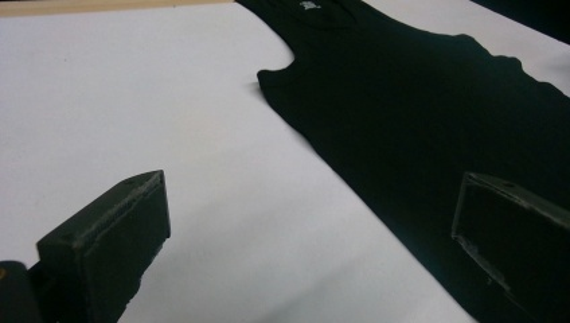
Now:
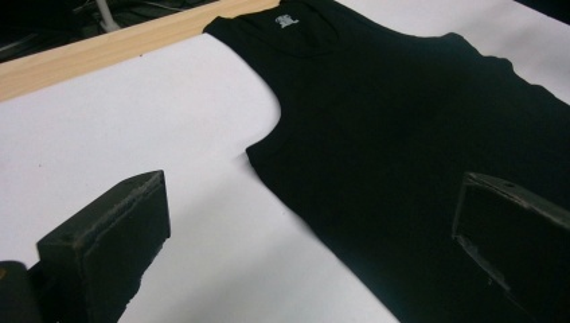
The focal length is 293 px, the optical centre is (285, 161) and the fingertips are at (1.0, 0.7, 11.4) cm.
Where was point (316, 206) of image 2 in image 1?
[318, 129]
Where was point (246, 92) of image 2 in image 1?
[264, 42]
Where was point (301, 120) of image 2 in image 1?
[312, 68]
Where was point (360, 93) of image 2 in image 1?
[371, 60]
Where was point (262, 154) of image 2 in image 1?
[273, 82]
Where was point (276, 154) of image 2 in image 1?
[286, 85]
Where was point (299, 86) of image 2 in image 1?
[314, 46]
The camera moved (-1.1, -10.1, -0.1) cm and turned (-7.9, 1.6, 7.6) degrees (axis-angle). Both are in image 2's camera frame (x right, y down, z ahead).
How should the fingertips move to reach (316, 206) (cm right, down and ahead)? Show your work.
Match in image 1: (318, 129)
Lens distortion: small
Without the rotation = (318, 129) rotated by (7.9, -1.6, -7.6) degrees = (303, 84)
Shift in y = 84 − 206 = -122 px
Pixels from centre = 84 − 161 = -77 px
Depth = (focal length × move down − pixels from centre × move ahead) / shift = (293 × (-10.1) − (-77) × (-0.1)) / (-122) = (-2959.3 − 7.7) / (-122) = -2967 / (-122) = 24.3 cm
Right of the camera = (x − centre x) × depth / focal length = (316 − 285) × 24.3 / 293 = 2.6 cm
Down from the camera = (y − centre y) × depth / focal length = (206 − 161) × 24.3 / 293 = 3.7 cm
From the fingertips = (right, down, depth) − fingertips = (2.6, 3.7, 24.3) − (1.0, 0.7, 11.4) = (1.6, 3.0, 12.9) cm
Between the fingers? no
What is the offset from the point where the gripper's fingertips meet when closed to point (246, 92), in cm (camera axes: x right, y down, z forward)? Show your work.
Match in image 1: (264, 42)
Lens distortion: small
Without the rotation = (264, 42) rotated by (7.9, -1.6, -7.6) degrees = (235, -4)
Shift in y = -4 − 92 = -96 px
Pixels from centre = -4 − 161 = -165 px
Depth = (focal length × move down − pixels from centre × move ahead) / shift = (293 × (-10.1) − (-165) × (-0.1)) / (-96) = (-2959.3 − 16.5) / (-96) = -2975.8 / (-96) = 31.0 cm
Right of the camera = (x − centre x) × depth / focal length = (246 − 285) × 31.0 / 293 = -4.1 cm
Down from the camera = (y − centre y) × depth / focal length = (92 − 161) × 31.0 / 293 = -7.3 cm
From the fingertips = (right, down, depth) − fingertips = (-4.1, -7.3, 31.0) − (1.0, 0.7, 11.4) = (-5.1, -8.0, 19.6) cm
Between the fingers? no
